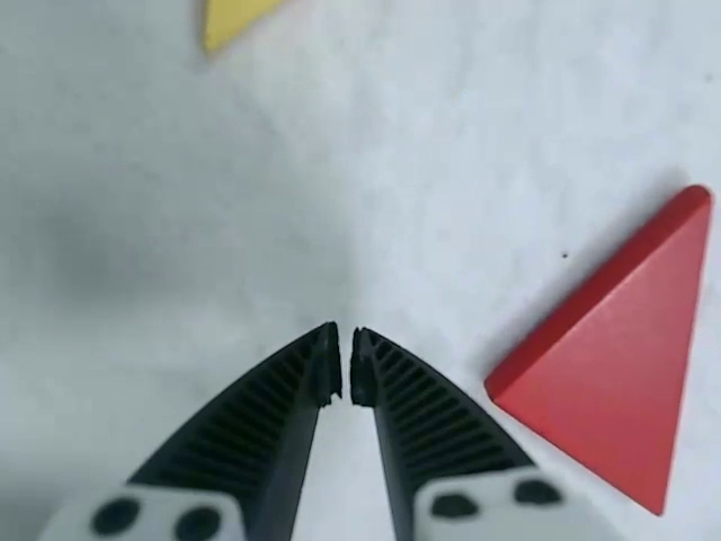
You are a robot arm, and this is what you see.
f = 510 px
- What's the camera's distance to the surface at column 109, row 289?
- 12 centimeters.
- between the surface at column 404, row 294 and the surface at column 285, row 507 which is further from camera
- The surface at column 404, row 294.
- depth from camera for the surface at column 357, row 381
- 11 centimeters.
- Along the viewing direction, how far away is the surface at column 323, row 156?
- 11 centimeters.
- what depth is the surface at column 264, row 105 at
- 11 centimeters.
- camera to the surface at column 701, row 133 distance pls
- 10 centimeters.
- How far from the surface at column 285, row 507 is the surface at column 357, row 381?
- 3 centimeters.
